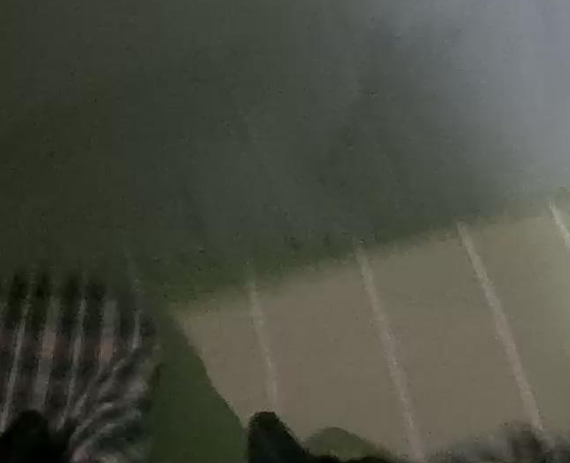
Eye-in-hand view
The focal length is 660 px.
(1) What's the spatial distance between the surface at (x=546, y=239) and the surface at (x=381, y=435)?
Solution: 92 millimeters.
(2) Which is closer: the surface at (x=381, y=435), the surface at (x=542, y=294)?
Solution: The surface at (x=381, y=435).
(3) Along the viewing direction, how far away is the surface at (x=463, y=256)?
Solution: 212 millimeters.
